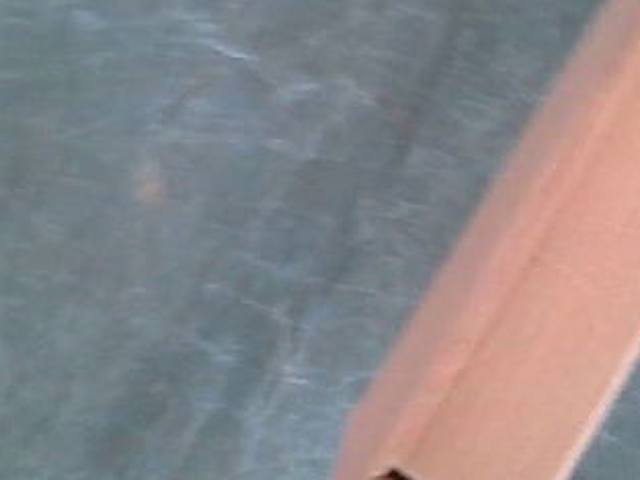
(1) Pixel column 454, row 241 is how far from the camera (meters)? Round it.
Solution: Roughly 0.28 m.
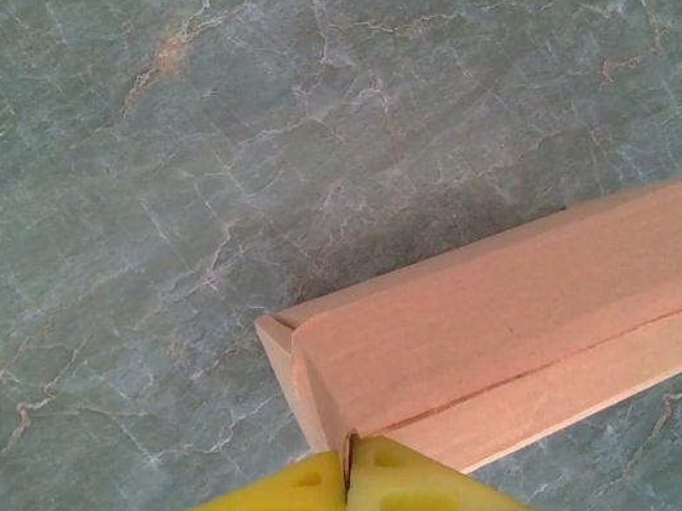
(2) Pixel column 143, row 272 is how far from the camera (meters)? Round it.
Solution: Roughly 0.20 m.
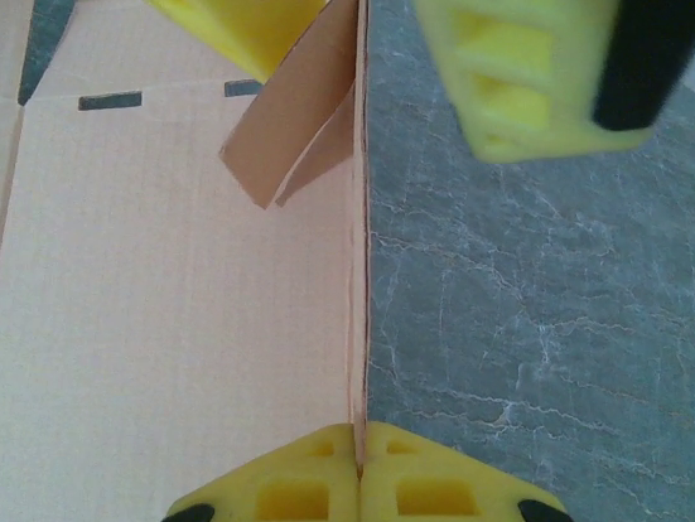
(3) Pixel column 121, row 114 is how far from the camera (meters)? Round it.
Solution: Roughly 0.15 m.
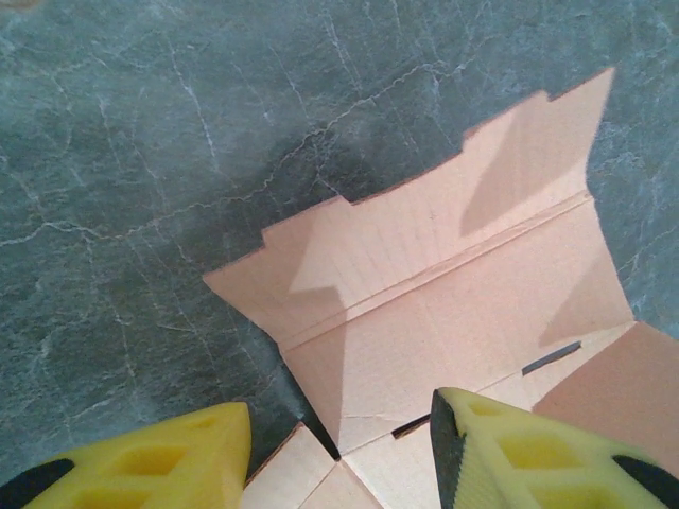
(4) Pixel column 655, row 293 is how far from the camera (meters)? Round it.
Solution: Roughly 0.26 m.
